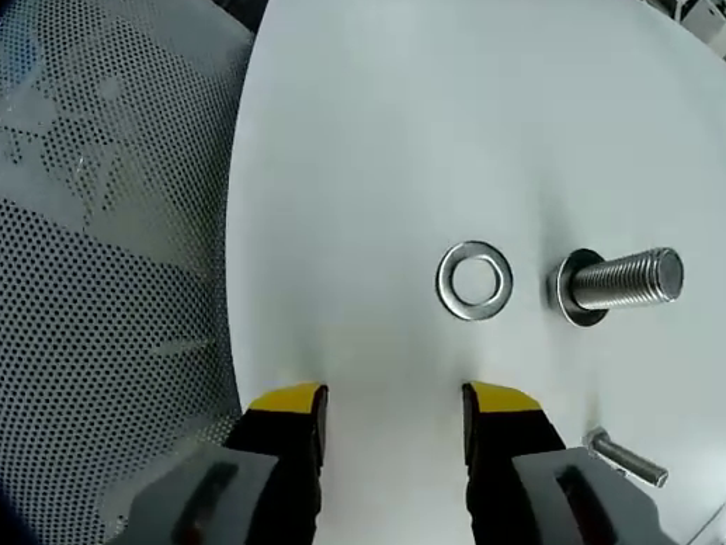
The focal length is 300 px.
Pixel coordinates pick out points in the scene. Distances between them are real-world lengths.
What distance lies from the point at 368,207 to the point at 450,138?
57mm

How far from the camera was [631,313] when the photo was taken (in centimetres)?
11.5

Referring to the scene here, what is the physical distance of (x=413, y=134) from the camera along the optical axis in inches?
5.48

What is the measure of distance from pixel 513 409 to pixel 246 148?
176 mm

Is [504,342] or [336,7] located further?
[336,7]

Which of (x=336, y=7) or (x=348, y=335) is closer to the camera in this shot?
(x=348, y=335)

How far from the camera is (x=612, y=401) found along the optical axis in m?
0.111

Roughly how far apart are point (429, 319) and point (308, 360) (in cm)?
5.8

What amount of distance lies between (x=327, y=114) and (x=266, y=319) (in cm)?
11.2

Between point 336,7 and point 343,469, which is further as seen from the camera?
point 336,7

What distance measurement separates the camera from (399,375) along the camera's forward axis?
12.7 centimetres

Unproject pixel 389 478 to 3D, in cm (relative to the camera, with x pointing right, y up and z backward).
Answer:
(1.1, -10.2, -12.1)

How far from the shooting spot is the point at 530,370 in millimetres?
120

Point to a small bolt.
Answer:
(628, 460)

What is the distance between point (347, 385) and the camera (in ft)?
0.421

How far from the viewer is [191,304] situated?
152 millimetres

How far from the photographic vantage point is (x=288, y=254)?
0.453ft

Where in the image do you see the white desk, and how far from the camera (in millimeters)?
(378, 103), 144 millimeters

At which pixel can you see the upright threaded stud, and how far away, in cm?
(617, 283), 8.0 cm

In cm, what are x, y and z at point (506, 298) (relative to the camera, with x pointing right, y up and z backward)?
(6.6, -1.3, -12.5)

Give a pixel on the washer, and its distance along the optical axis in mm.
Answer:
[475,280], 128 mm
